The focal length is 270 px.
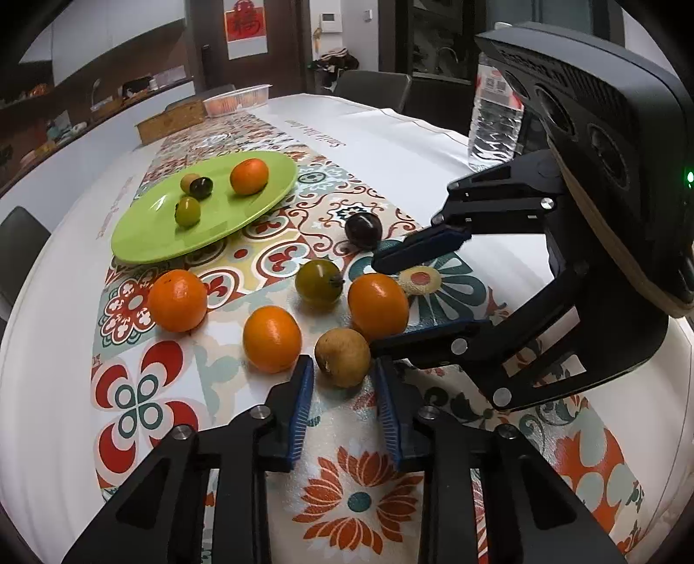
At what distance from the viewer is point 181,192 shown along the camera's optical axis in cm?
27.3

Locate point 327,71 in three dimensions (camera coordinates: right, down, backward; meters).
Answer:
(-0.128, -1.698, -1.501)

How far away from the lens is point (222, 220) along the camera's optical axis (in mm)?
222

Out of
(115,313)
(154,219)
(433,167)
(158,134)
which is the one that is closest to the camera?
(115,313)

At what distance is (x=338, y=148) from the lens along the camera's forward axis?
34.6 centimetres

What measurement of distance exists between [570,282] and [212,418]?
0.564 feet

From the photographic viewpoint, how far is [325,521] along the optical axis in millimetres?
84

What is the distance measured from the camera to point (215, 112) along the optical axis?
2.284 ft

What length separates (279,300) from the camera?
164mm

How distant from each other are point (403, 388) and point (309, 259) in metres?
0.121

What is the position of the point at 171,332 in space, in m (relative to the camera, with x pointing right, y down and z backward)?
(-0.104, 0.022, -0.135)

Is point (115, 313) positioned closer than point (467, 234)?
No

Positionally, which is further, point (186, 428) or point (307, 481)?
point (307, 481)

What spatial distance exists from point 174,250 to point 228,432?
0.164 meters

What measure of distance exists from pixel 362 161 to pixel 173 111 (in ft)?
2.740

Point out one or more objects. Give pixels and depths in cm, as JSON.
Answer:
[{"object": "tan fruit", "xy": [343, 356], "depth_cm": 11.3}, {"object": "green plate", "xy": [143, 247], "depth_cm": 19.0}]

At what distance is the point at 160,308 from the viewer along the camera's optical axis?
0.127 metres

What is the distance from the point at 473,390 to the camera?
12.1 cm
